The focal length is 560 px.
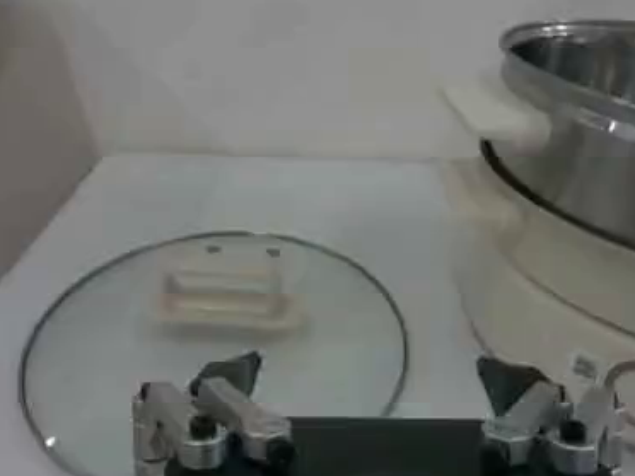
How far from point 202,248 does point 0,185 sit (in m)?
0.413

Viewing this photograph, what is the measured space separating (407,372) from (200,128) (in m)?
0.440

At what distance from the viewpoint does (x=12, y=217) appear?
2.664ft

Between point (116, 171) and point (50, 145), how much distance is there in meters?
0.127

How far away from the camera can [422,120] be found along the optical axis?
69.9 centimetres

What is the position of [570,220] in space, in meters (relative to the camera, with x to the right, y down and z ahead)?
(0.143, -0.010, 0.309)

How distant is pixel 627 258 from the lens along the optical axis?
0.968ft

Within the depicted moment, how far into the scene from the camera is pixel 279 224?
0.592 meters

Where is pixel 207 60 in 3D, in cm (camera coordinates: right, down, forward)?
(-13.0, -21.2, 67.2)

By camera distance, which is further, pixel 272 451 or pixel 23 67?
pixel 23 67

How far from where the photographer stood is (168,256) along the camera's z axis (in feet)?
1.745

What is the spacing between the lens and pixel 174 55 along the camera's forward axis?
672 millimetres

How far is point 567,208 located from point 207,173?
1.539 ft

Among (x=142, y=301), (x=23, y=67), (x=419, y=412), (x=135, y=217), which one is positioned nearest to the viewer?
(x=419, y=412)

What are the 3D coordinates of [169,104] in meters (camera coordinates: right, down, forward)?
(-0.183, -0.166, 0.706)

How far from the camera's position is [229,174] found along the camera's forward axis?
0.684 meters

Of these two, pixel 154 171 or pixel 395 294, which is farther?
pixel 154 171

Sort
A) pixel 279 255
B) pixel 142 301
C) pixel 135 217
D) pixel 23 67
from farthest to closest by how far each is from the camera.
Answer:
pixel 23 67, pixel 135 217, pixel 279 255, pixel 142 301

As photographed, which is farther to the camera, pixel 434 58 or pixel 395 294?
pixel 434 58

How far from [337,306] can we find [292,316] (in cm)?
5.5

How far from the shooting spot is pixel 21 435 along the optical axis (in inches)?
14.51

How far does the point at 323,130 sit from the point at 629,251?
0.474m

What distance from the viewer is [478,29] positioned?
0.635 meters
